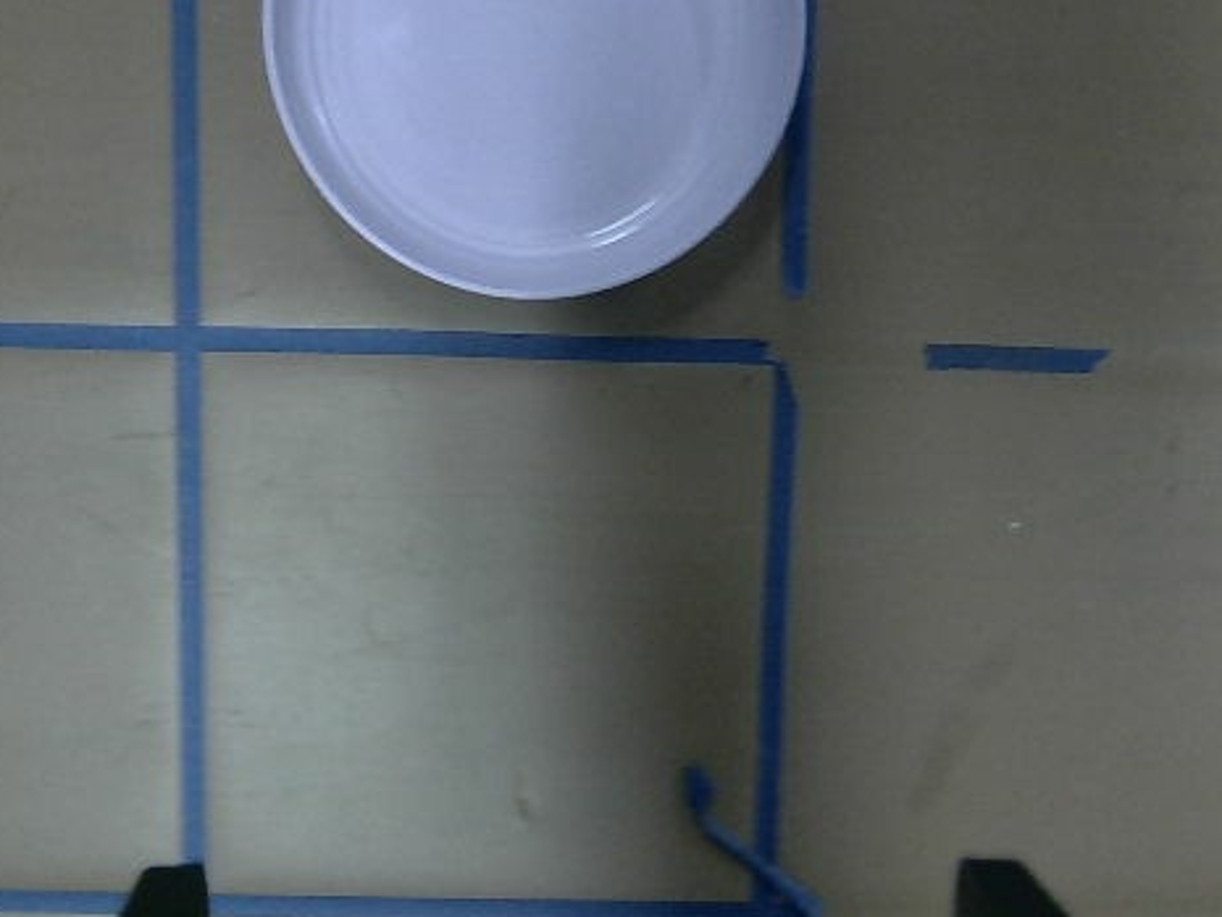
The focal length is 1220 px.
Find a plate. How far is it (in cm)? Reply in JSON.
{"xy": [534, 11], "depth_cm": 46.8}
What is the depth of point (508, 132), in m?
0.47
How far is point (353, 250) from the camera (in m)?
0.48
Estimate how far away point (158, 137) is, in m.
0.47
